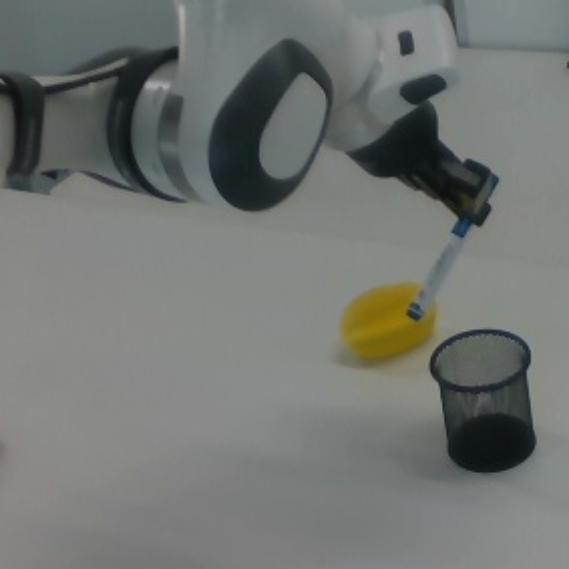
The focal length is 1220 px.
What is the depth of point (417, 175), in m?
0.96
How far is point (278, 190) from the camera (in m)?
0.80
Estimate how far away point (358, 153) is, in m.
0.91
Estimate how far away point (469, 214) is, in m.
1.03
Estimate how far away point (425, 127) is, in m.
0.92
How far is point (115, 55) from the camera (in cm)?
84.7
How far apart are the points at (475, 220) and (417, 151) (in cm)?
13.2
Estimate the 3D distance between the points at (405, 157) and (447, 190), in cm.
7.7
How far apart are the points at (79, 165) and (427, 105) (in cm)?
26.2
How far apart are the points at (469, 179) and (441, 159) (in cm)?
2.7
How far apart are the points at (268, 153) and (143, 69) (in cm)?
11.5
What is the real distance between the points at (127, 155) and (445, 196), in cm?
27.7
